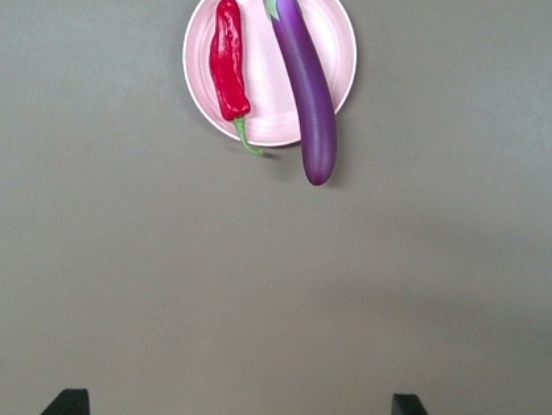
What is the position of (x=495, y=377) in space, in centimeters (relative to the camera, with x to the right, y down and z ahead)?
(28.9, 22.3, 66.1)

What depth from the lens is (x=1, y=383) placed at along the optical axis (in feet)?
2.289

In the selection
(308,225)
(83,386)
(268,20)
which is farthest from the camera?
(83,386)

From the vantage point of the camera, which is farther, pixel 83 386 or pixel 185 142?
pixel 83 386

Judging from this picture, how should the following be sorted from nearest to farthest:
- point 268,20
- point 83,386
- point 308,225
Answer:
1. point 268,20
2. point 308,225
3. point 83,386

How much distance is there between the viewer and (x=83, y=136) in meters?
0.638

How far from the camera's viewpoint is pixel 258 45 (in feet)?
2.001

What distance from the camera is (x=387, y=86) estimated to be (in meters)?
0.613

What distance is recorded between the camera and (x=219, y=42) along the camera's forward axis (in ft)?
1.904

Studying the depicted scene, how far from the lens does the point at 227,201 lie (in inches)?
25.29

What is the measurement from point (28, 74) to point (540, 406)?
2.565 ft

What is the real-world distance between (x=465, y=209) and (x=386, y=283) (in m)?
0.134

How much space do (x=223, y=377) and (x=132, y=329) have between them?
13.8 centimetres

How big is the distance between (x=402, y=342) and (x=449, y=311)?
7.3cm

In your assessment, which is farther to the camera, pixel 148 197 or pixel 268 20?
pixel 148 197

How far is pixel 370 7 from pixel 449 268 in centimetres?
33.0

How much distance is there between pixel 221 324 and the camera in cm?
66.8

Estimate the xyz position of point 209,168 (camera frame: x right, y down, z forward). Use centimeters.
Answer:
(-8.3, -4.8, 63.7)

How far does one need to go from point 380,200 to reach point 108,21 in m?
0.391

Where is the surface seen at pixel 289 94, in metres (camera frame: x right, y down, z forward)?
(0.016, -0.134, 0.615)

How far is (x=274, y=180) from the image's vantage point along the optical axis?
636 mm

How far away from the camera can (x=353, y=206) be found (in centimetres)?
63.6
